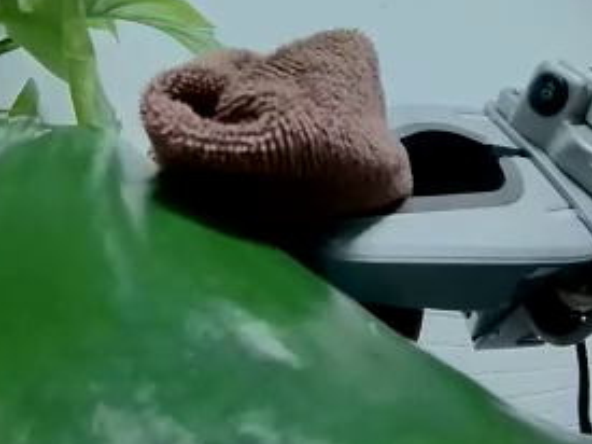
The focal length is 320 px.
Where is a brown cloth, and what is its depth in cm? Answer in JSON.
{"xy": [280, 139], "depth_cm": 5.7}
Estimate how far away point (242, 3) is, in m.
0.555
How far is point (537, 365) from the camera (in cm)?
67.5
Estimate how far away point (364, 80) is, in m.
0.063
